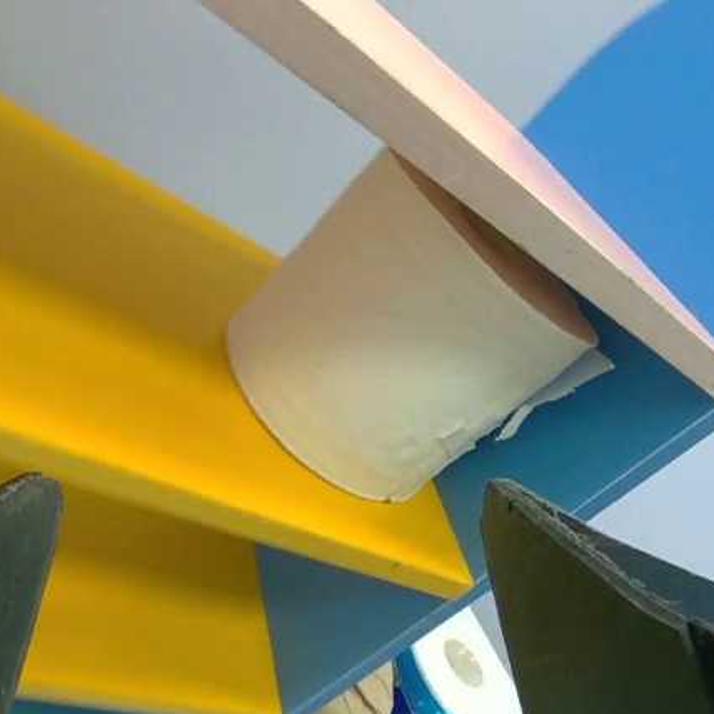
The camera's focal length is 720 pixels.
lens-to-white roll near (411, 326) distance (mm) = 245
the white roll near (411, 326) L-R distance from jaws (mm) = 45 right
